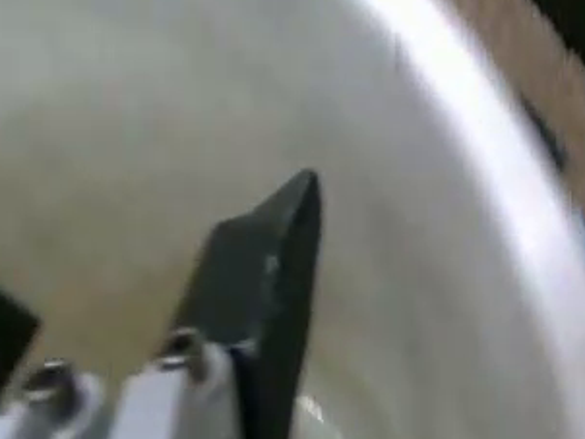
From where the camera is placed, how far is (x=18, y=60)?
18.2 cm

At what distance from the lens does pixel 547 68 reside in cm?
38.4

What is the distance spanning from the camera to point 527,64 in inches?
15.29

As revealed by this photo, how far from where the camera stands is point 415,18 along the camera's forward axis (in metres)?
0.101

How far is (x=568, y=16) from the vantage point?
37.2 cm

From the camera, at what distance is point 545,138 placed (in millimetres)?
371
